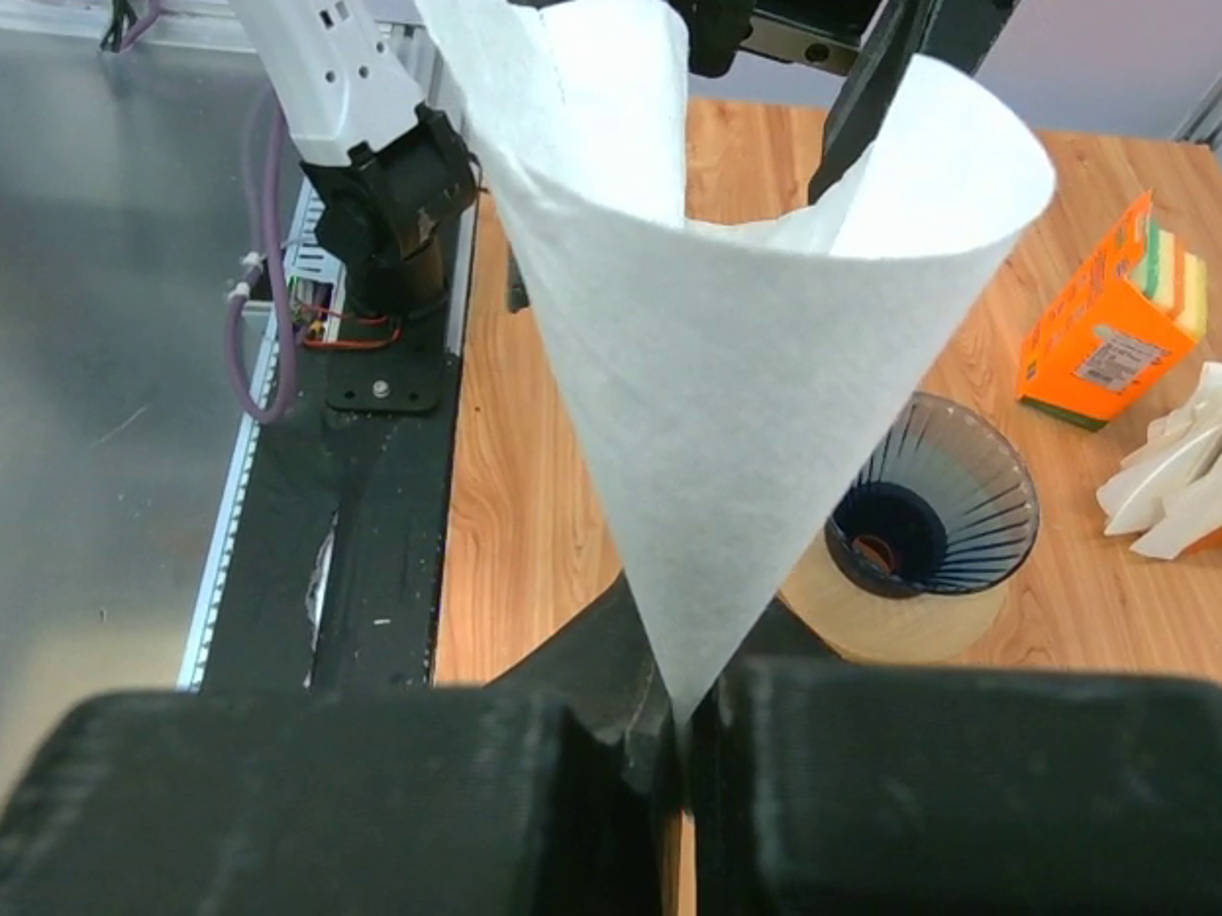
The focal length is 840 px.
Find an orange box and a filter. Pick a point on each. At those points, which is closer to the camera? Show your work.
Orange box: pixel (1101, 346), depth ≈ 56.2 cm
Filter: pixel (893, 587), depth ≈ 36.4 cm
Comparison: 36.4 < 56.2
Closer to the camera: filter
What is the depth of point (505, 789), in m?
0.032
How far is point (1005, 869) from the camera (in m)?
0.030
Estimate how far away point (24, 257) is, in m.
0.567
